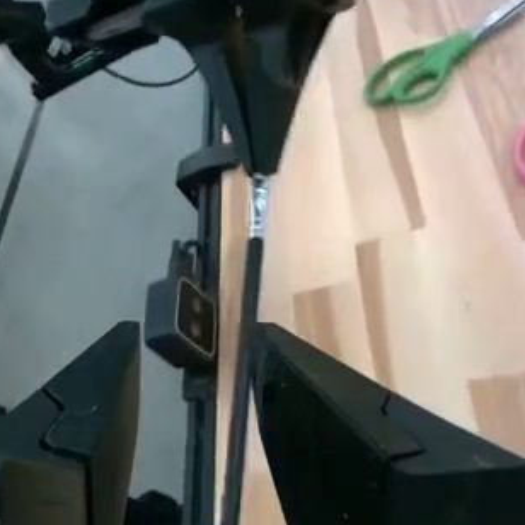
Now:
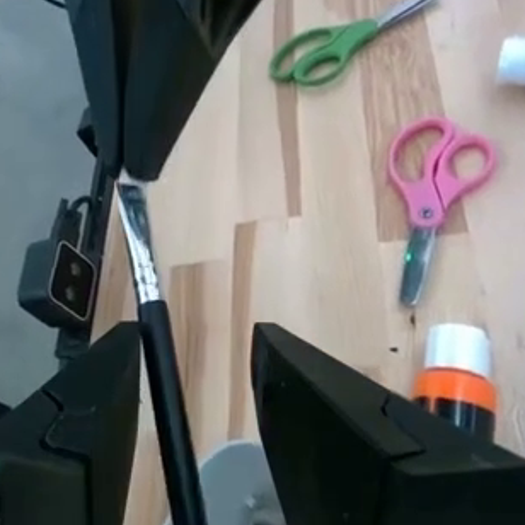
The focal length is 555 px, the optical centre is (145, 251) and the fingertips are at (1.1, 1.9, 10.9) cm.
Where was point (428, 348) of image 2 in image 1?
out of view
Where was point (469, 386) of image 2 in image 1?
out of view
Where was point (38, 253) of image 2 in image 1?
[159, 291]
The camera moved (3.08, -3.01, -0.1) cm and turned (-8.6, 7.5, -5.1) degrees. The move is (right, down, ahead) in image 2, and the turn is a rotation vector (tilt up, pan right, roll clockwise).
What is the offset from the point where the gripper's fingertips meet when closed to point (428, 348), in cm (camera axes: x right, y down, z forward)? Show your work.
Same point in image 1: out of view, so can't triangulate
Estimated depth: about 26.2 cm
Right of the camera = (x - centre x) * depth / focal length = (428 - 145) * 26.2 / 555 = 13.4 cm
Down from the camera = (y - centre y) * depth / focal length = (348 - 251) * 26.2 / 555 = 4.6 cm
Offset = (right, down, depth) - fingertips = (13.4, 4.6, 26.2) - (1.1, 1.9, 10.9) = (12.3, 2.7, 15.3) cm
If I closed now, would that point be between the fingertips? no
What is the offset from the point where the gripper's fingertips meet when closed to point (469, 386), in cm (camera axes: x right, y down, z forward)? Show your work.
Same point in image 1: out of view, so can't triangulate
Estimated depth: about 24.0 cm
Right of the camera: about 14.2 cm
Down from the camera: about 5.9 cm
Offset = (right, down, depth) - fingertips = (14.2, 5.9, 24.0) - (1.1, 1.9, 10.9) = (13.1, 4.0, 13.1) cm
If I closed now, would that point be between the fingertips? no
